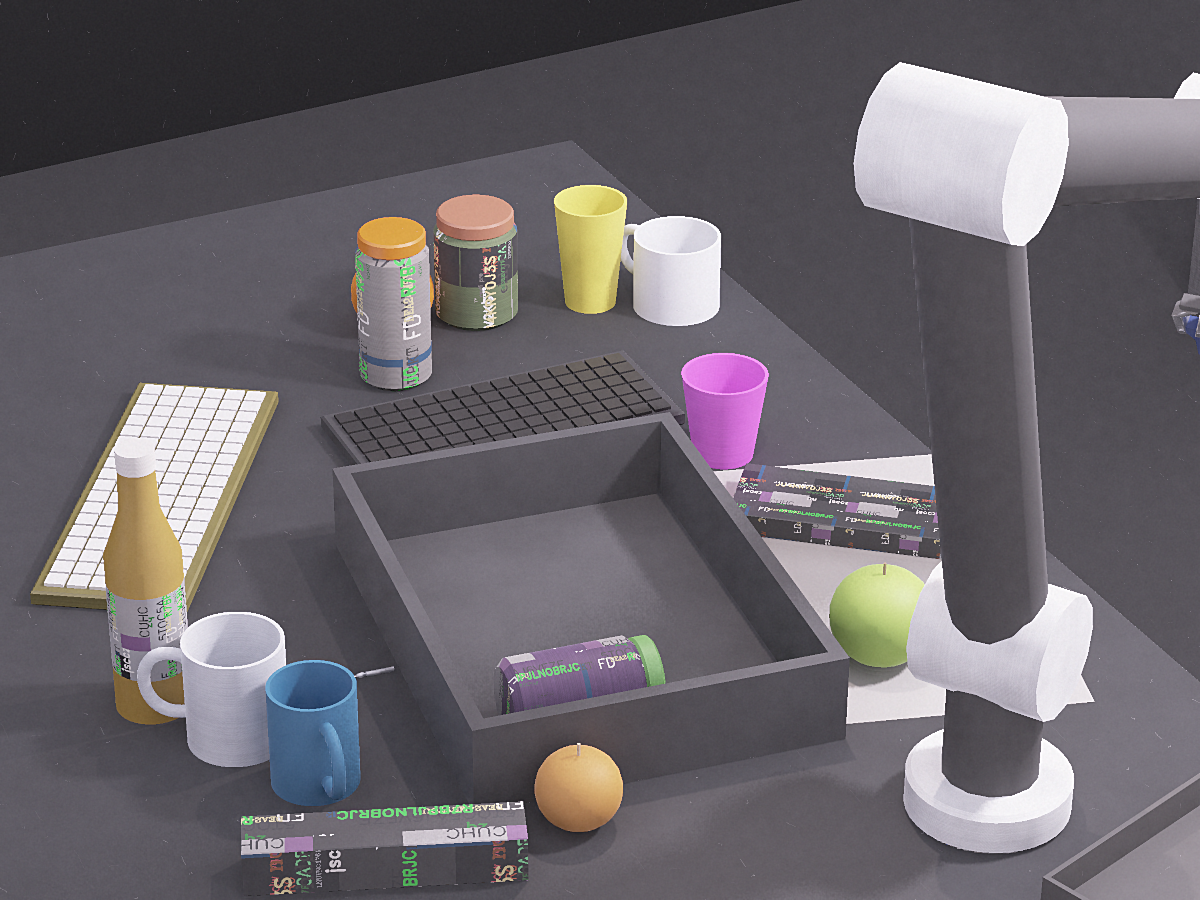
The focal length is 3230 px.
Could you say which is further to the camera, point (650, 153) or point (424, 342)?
point (650, 153)

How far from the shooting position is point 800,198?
4.790 meters

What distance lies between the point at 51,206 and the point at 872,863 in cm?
268.4

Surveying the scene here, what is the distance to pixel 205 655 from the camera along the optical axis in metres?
2.488

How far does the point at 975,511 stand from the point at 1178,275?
8.050 ft

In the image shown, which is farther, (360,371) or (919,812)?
(360,371)

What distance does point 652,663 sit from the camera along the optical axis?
2.475 metres

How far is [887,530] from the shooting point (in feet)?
8.924

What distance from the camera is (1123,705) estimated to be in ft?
8.319

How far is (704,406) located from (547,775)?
53.9 cm

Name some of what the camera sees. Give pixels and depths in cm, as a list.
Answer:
- keyboard (189, 477): 280.0 cm
- box (840, 510): 274.8 cm

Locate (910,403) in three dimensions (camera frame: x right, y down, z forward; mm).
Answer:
(409, -61, 4256)

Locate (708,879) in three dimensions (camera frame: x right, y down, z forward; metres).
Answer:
(0.079, 0.312, 2.343)

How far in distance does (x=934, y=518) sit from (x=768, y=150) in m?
2.258

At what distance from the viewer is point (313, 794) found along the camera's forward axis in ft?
7.915

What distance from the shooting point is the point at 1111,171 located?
2171 millimetres

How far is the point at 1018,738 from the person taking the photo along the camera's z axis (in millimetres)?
2348

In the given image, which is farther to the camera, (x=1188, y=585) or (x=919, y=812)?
(x=1188, y=585)
